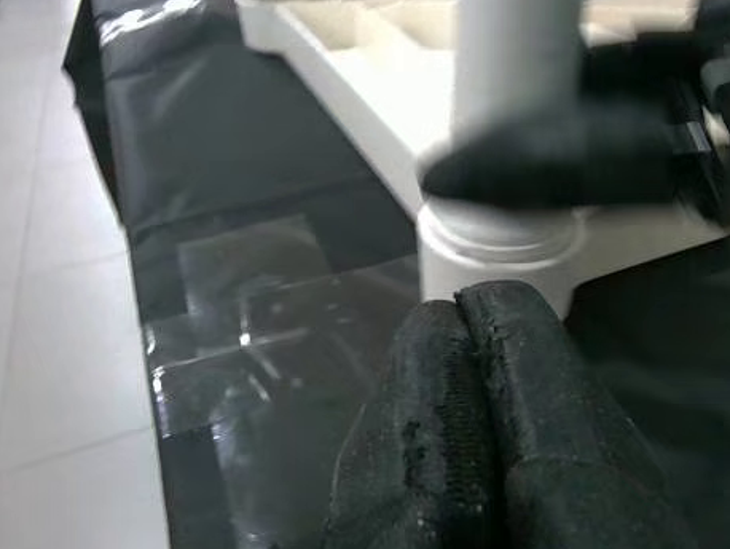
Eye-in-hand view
Query: Distance of the spot at pixel 177,182 from the lens? Spell it out.
Result: thirty-two centimetres
Query: The spot at pixel 568,398 nearer to the lens than the spot at pixel 370,217? (yes/no)
Result: yes
Query: Which is the more faraway one, the spot at pixel 557,377 or the spot at pixel 294,377?
Result: the spot at pixel 294,377
Query: Can you tell me whether the spot at pixel 676,138 or the spot at pixel 311,367 is closer to the camera?
Result: the spot at pixel 676,138
Query: Distance, the spot at pixel 370,217 to the spot at pixel 177,182? Spell it out.
Result: ten centimetres
